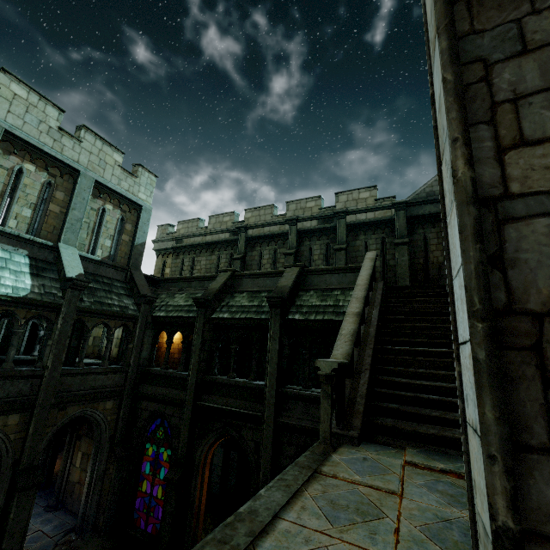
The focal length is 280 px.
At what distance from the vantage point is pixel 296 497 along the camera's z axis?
9.09ft

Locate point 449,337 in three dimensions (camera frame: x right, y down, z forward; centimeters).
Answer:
(438, 156, 689)

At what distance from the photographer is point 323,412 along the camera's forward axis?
166 inches

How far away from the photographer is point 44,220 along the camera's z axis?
10.8 meters

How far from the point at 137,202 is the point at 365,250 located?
481 inches

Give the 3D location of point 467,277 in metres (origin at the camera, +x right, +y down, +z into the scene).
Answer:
(1.07, 0.01, 1.53)

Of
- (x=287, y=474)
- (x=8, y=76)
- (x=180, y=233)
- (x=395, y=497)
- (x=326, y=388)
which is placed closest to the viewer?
(x=395, y=497)

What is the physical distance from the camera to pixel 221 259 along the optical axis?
18234mm

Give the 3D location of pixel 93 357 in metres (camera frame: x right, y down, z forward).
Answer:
(-12.92, 5.83, 19.55)

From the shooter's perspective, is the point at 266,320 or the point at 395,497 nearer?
the point at 395,497

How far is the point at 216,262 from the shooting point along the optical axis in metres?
18.3

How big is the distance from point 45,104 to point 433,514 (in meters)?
16.3

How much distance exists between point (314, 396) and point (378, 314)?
10.9 ft

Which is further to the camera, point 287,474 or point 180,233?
point 180,233

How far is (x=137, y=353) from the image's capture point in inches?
493

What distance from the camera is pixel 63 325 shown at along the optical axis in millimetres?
9906

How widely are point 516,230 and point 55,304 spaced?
12443 mm

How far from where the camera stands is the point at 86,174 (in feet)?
40.0

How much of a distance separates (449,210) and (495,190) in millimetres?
626

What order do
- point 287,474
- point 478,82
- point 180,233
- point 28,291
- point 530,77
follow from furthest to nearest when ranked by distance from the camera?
point 180,233 → point 28,291 → point 287,474 → point 478,82 → point 530,77

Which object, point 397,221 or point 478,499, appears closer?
point 478,499

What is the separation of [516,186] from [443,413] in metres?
4.78

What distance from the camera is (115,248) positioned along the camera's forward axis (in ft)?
44.5
